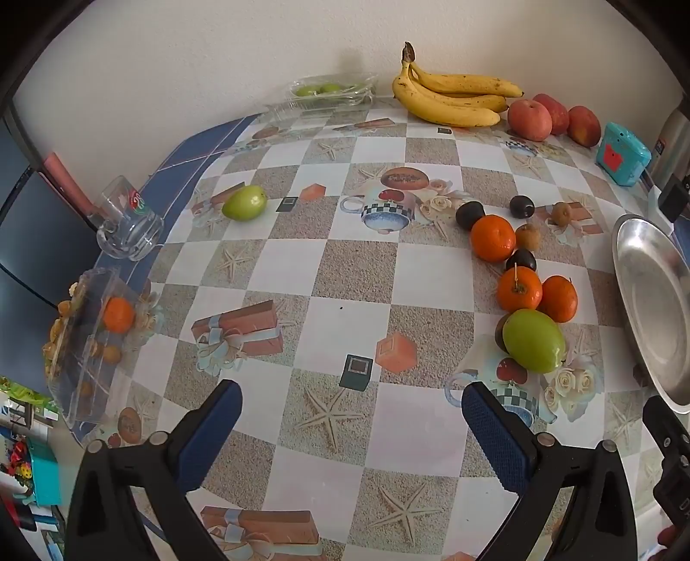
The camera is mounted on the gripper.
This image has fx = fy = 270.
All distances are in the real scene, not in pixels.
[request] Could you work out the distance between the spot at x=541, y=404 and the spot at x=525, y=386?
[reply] Going straight from the spot at x=541, y=404 to the spot at x=525, y=386 covers 21 mm.
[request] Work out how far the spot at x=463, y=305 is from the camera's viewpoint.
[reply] From the viewpoint of this photo, the spot at x=463, y=305 is 195 mm away.
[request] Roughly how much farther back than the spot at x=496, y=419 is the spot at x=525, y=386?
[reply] The distance from the camera to the spot at x=525, y=386 minus the distance to the spot at x=496, y=419 comes out to 80 mm.
